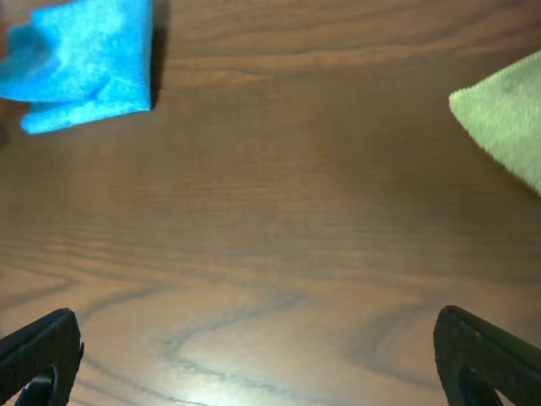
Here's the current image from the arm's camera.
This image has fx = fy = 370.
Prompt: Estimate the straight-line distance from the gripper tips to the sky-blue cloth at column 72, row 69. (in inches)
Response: 12.8

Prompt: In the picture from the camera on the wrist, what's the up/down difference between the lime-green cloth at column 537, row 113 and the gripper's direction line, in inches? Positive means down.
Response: -1.1

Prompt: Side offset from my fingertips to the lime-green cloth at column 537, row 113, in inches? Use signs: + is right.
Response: +6.8

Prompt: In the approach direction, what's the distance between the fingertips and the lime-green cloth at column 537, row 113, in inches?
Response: 6.0

